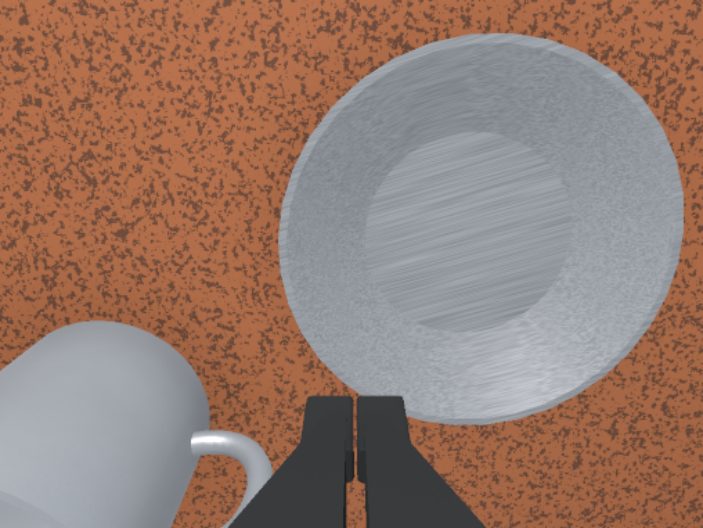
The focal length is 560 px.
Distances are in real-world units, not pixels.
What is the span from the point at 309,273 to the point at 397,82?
3.03 inches

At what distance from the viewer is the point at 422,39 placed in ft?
0.69

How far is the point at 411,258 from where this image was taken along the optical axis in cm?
23.0

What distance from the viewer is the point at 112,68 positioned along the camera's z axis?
0.697 ft

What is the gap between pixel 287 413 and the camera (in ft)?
0.84

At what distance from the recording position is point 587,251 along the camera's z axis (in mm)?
226

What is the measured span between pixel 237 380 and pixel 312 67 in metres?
0.14

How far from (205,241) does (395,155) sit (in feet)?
0.28

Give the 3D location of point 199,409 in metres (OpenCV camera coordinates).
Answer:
(-0.066, 0.064, 0.241)

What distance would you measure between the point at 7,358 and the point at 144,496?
11.6 centimetres

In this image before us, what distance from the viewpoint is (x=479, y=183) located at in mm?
221

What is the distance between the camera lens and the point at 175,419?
216 mm

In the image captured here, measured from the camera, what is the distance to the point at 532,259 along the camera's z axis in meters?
0.23

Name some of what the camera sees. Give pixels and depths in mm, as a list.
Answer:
- mug (67,463): 161 mm
- plate (482,227): 227 mm

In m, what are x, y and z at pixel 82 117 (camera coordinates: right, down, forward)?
(-0.105, -0.057, 0.218)
